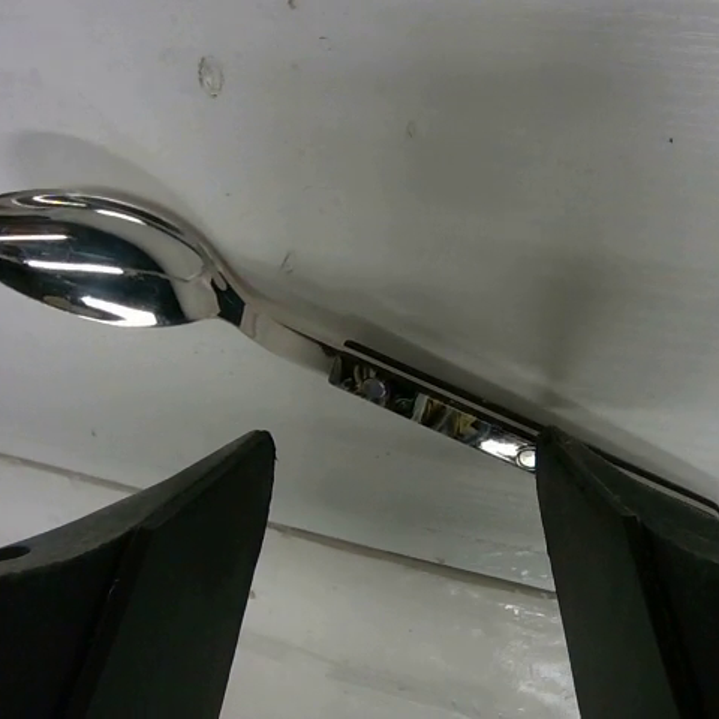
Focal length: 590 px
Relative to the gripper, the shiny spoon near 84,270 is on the left.
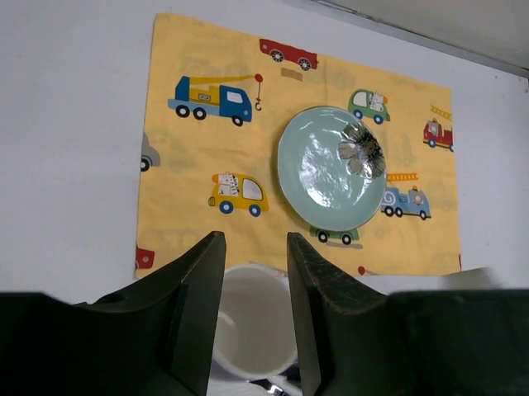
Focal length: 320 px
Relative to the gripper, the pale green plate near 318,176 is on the right.
